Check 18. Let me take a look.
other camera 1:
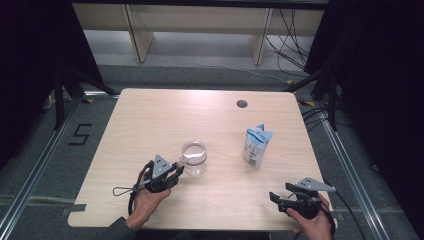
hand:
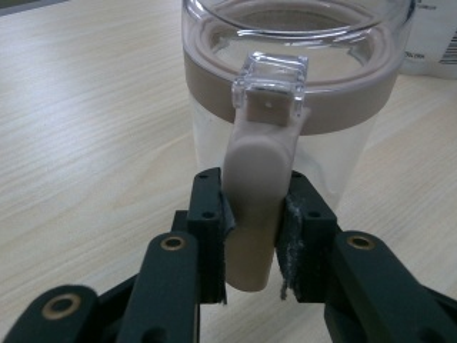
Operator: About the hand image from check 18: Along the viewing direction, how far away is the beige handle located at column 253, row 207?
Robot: approx. 8.4 centimetres
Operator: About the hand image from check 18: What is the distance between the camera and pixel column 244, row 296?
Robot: approx. 14.2 centimetres
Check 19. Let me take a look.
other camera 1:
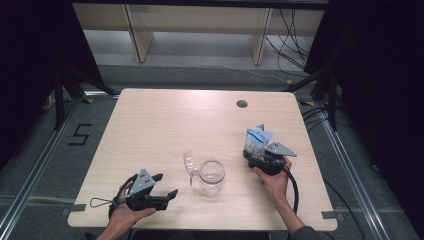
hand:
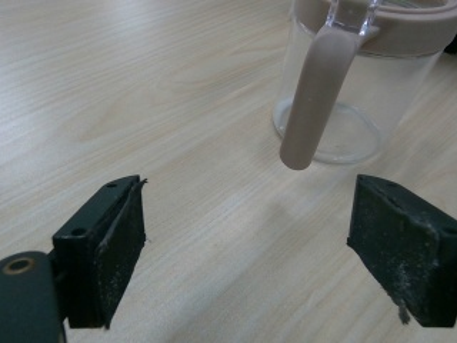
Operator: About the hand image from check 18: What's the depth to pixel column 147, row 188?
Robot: approx. 18.4 centimetres
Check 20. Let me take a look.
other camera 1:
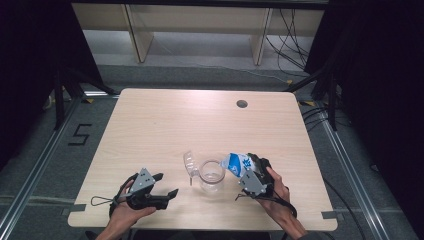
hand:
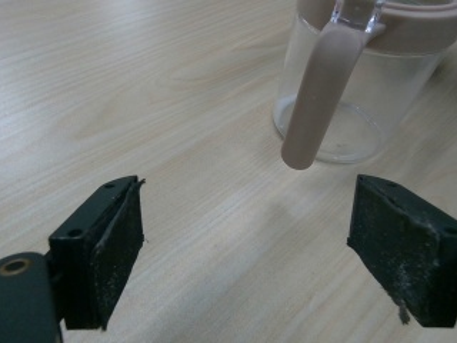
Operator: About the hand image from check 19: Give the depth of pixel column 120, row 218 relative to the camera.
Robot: approx. 7.8 centimetres
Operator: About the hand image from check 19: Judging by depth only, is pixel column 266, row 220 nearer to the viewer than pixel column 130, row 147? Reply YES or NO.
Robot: YES
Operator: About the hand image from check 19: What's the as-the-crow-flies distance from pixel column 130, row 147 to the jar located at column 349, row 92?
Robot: approx. 13.3 centimetres
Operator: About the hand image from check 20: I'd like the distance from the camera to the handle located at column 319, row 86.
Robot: approx. 12.9 centimetres
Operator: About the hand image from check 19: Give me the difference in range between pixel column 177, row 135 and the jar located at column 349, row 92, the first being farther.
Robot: approx. 5.0 centimetres
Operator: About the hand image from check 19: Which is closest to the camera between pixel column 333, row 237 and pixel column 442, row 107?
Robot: pixel column 333, row 237
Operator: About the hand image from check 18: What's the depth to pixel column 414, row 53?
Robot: approx. 25.2 centimetres
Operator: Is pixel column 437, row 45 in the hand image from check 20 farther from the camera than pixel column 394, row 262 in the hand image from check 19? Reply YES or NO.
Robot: YES
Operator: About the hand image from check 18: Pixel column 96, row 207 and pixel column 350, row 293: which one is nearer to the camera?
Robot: pixel column 350, row 293
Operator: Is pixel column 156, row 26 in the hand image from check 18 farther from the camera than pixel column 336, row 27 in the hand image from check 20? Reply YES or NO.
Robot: YES
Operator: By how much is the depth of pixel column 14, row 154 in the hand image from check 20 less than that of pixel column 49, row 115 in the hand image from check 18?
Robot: 4.9 centimetres
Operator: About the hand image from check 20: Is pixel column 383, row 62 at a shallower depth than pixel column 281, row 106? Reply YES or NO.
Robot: YES
